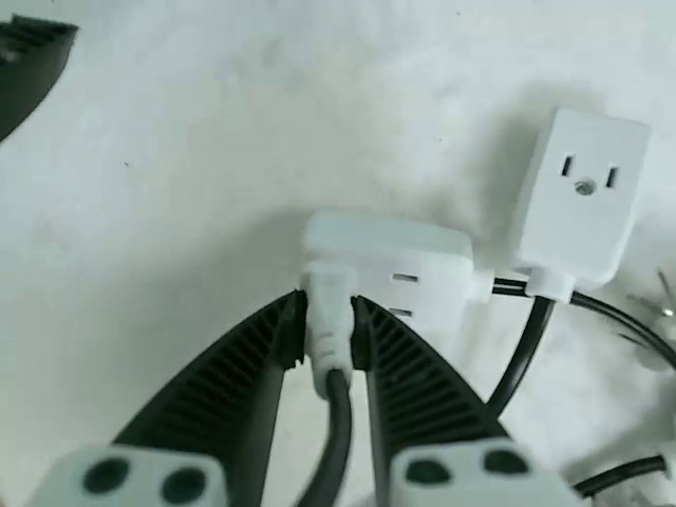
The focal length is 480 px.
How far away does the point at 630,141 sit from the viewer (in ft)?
0.505

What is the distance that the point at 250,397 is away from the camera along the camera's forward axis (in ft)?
0.316

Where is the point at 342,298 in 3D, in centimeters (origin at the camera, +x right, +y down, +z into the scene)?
(0.3, 1.4, 13.1)

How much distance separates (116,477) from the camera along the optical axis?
0.243 ft

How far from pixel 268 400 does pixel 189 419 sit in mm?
21

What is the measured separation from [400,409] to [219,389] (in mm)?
36

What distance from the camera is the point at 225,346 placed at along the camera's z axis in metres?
0.110

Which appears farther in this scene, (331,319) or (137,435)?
(331,319)

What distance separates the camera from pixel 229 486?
76mm

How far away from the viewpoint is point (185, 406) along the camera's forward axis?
0.092m

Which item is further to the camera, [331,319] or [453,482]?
[331,319]

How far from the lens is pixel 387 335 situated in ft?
0.383

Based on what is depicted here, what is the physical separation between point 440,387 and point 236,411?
0.134ft

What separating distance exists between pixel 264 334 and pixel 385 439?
0.044 m

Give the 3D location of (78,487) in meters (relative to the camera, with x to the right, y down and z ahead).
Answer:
(-0.037, 0.035, 0.069)

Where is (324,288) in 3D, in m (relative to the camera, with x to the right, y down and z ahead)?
(-0.002, 0.012, 0.133)

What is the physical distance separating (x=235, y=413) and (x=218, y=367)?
0.050 feet

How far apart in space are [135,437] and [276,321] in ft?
0.157

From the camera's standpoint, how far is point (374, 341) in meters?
0.115

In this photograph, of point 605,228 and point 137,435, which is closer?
point 137,435

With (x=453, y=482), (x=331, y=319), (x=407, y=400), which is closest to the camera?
(x=453, y=482)

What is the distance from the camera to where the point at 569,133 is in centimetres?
15.7

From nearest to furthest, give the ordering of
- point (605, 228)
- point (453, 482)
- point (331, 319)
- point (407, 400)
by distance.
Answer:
1. point (453, 482)
2. point (407, 400)
3. point (331, 319)
4. point (605, 228)
